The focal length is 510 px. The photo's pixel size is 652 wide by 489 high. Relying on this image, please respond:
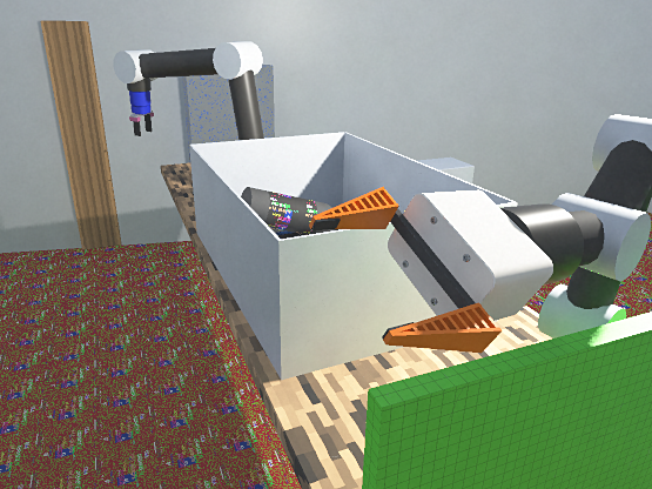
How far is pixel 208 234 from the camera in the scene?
1.092m

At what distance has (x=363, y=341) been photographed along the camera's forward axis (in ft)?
2.547

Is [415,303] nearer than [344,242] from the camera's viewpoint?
No

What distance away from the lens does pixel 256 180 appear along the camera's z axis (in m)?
1.242

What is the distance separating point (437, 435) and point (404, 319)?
42.4 centimetres

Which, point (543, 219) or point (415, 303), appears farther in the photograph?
point (415, 303)

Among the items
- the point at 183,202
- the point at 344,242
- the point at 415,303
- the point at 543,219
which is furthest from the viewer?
the point at 183,202

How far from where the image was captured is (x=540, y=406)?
1.352ft

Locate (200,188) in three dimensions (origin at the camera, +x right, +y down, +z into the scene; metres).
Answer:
(-0.276, -0.123, 1.100)

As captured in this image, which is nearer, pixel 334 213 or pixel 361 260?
pixel 334 213

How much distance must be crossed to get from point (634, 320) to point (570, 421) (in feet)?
0.342

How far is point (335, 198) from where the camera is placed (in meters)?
1.357

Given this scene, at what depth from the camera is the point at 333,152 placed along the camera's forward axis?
130.2cm

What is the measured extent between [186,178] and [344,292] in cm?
109.7

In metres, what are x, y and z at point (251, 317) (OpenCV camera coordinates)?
(-0.124, 0.122, 0.843)

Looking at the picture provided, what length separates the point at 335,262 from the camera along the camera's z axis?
2.291ft

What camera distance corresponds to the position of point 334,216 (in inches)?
12.56

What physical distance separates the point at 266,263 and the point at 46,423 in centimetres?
167.2

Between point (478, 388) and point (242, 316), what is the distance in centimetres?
57.9

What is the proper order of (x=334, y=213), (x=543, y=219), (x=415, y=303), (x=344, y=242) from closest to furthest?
(x=334, y=213) → (x=543, y=219) → (x=344, y=242) → (x=415, y=303)

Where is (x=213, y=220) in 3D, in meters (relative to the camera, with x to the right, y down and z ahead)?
(-0.230, -0.049, 1.021)

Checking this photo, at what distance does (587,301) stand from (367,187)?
75.0 cm

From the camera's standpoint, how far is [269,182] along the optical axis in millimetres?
1259
